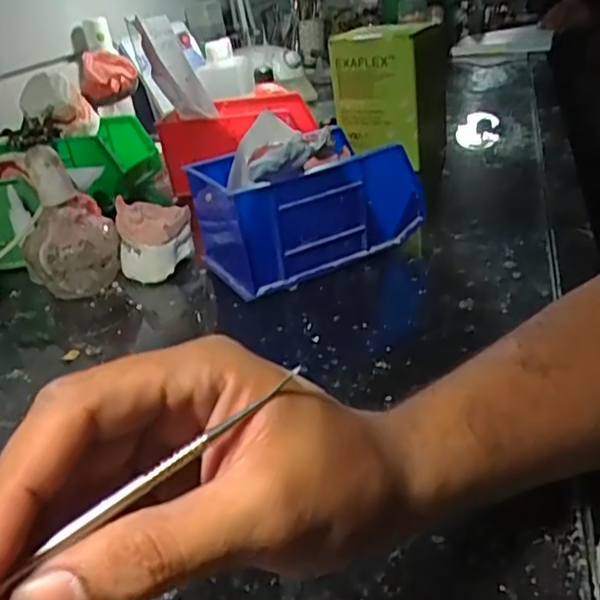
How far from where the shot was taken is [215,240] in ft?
1.810

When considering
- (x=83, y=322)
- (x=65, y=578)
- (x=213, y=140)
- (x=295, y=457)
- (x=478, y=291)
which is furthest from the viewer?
(x=213, y=140)

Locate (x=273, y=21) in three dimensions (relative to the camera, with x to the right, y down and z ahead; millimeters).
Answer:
(-72, -758, 1719)

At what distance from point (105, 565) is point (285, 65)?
134.7 cm

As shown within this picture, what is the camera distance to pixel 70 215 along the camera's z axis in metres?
0.510

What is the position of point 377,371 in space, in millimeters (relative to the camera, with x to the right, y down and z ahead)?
(47, 43, 384)

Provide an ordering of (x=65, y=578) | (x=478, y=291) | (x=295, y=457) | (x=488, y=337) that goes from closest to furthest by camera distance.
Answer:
1. (x=65, y=578)
2. (x=295, y=457)
3. (x=488, y=337)
4. (x=478, y=291)

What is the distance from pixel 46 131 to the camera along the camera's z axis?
683 millimetres

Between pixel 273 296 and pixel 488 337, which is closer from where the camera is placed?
pixel 488 337

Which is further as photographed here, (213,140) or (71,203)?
(213,140)

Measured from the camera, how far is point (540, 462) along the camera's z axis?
246mm

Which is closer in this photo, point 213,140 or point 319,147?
point 319,147

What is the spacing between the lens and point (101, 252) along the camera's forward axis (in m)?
0.524

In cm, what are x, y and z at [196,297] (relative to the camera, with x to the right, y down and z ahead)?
(-9.3, -0.2, 56.3)

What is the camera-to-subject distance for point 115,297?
517 millimetres

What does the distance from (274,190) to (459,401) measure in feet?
0.855

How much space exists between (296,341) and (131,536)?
274 millimetres

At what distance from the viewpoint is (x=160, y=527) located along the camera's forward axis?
15.8cm

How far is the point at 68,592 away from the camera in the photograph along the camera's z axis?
151 millimetres

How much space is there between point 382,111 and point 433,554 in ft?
1.683

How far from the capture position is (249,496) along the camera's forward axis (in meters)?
0.167

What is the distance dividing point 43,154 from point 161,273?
13.0 centimetres

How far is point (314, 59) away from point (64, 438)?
1.484 metres
